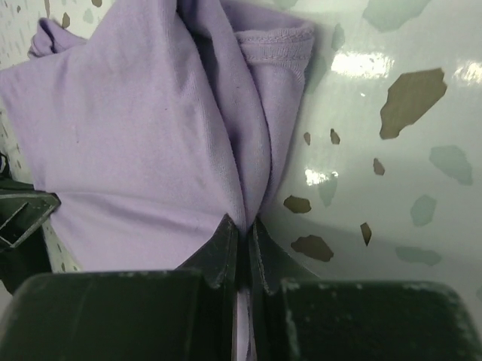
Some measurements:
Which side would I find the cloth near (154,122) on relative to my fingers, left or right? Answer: Left.
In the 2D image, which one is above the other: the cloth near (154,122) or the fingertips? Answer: The cloth near (154,122).
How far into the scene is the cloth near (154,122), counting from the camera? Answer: Approx. 15.3 cm.
